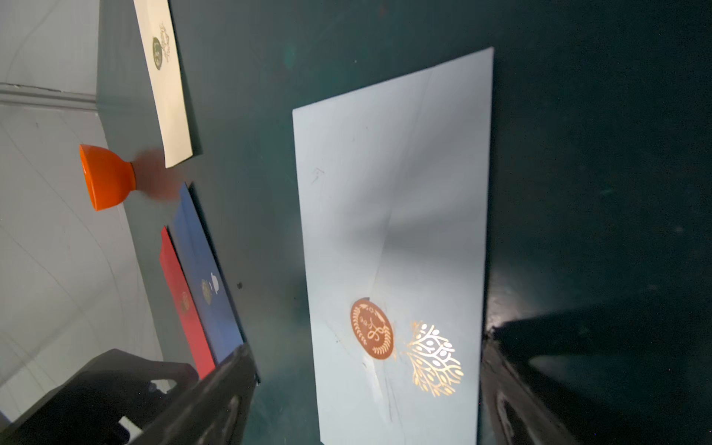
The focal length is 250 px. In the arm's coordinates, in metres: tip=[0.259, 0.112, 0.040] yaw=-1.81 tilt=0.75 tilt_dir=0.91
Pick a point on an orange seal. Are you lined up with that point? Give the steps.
Orange seal: at (371, 329)
Where the gripper would land if lowered straight down: (405, 323)
Error right in the picture ≈ -0.021 m
Error up in the picture ≈ -0.012 m
Picture right, in the arm's axes = (cos(yaw), sin(yaw)) = (cos(-1.81), sin(-1.81)) = (-0.237, -0.972)
Picture up, in the arm's axes = (-sin(yaw), cos(yaw)) = (0.972, -0.237)
Move = error right · picture right + error up · picture up = -0.021 · (-0.237, -0.972) + (-0.012) · (0.972, -0.237) = (-0.007, 0.023) m
Target = tip + move = (0.259, 0.112) + (-0.007, 0.023) = (0.252, 0.135) m
Distance to move = √((-0.007)² + 0.023²) = 0.024 m
Lined up (within 0.02 m)? 0.024 ≥ 0.02, so no
